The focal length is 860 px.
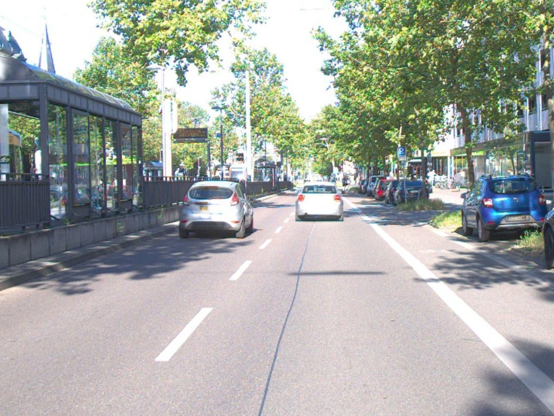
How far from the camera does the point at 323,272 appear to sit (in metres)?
14.0

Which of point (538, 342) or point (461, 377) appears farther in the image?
point (538, 342)

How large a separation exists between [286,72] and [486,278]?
197 ft

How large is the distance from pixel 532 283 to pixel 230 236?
11742mm

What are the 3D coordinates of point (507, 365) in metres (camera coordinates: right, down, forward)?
(1.89, 1.23, 6.98)

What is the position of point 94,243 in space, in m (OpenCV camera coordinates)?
(-3.84, 0.71, 18.62)

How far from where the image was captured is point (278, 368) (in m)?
7.03

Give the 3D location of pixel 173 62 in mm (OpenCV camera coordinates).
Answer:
(-4251, -5687, 35544)

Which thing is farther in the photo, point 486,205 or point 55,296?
point 486,205

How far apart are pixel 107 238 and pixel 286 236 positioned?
5.14 meters

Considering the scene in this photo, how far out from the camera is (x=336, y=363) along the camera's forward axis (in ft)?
23.5

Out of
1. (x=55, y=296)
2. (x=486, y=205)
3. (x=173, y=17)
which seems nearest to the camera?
(x=55, y=296)

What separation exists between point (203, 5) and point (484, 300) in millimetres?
23775

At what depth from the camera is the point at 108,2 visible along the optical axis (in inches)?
1299

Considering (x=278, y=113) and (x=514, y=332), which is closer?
(x=514, y=332)

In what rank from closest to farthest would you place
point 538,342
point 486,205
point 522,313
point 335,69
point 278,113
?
point 538,342, point 522,313, point 486,205, point 335,69, point 278,113

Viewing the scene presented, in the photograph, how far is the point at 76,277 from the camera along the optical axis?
44.4 feet

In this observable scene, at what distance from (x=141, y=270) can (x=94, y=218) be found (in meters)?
5.33

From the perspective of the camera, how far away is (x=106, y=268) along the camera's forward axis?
48.9ft

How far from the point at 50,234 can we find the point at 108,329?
7.25 meters

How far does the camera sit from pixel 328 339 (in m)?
8.26

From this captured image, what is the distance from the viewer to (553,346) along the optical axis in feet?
25.7

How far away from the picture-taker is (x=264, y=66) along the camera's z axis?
70.6m
